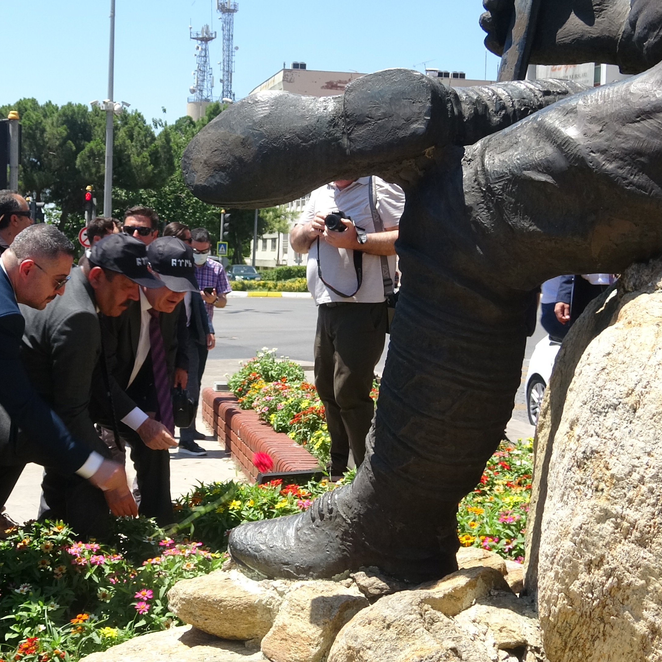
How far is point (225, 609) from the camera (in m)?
2.652
